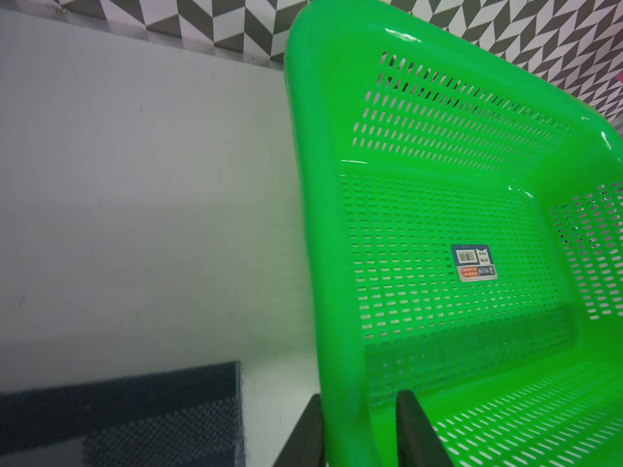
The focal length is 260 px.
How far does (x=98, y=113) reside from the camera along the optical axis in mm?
200

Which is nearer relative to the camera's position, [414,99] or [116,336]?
[116,336]

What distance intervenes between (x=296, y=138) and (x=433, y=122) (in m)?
0.155

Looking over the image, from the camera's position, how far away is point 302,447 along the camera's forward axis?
0.214ft

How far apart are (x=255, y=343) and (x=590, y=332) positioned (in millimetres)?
355

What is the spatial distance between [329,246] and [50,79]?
0.773ft

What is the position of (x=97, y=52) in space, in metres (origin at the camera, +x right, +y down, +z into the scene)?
(-0.161, -0.129, 0.217)

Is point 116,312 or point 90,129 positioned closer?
point 116,312

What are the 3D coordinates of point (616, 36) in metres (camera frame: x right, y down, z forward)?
(0.415, -0.253, 0.321)

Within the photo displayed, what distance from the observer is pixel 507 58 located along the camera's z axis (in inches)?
12.65

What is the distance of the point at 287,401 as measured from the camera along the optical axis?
16.7 centimetres

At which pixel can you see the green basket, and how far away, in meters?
(310,201), 0.101 meters

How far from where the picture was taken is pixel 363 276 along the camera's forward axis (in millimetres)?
206

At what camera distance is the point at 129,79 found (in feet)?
0.718

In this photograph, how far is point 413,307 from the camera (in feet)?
0.692

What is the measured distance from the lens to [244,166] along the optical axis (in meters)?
0.222

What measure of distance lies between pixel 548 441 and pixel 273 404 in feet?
0.530

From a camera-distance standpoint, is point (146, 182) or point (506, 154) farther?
point (506, 154)
